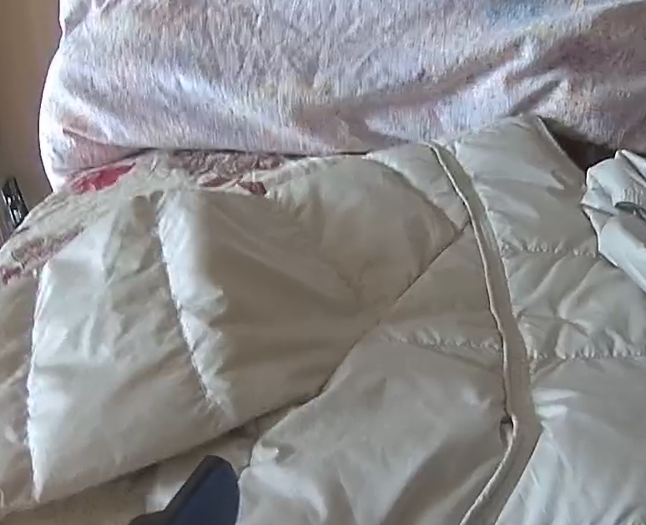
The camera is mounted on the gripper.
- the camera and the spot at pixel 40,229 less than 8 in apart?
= no
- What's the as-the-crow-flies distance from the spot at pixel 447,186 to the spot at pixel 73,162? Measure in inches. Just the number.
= 15.9
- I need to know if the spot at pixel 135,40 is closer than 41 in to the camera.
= yes
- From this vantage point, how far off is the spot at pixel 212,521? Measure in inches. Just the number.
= 3.8
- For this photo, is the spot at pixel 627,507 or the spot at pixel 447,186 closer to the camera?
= spot at pixel 627,507
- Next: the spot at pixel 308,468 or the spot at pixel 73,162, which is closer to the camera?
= spot at pixel 308,468
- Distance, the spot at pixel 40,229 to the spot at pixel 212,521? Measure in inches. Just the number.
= 16.4
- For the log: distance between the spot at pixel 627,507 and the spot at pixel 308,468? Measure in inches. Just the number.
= 4.5
